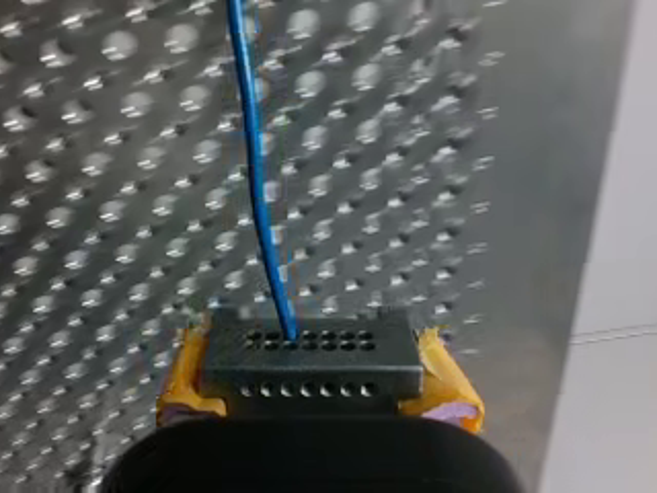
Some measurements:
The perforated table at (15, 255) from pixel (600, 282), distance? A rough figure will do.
Around 114 cm.
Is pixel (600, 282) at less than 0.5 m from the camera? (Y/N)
N
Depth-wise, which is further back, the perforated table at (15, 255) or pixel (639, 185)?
Pixel (639, 185) is more distant.
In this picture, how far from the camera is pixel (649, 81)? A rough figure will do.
I'd say 97 cm.
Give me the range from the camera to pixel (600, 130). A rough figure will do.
Looks like 24 cm.
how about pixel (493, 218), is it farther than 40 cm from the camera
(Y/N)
N
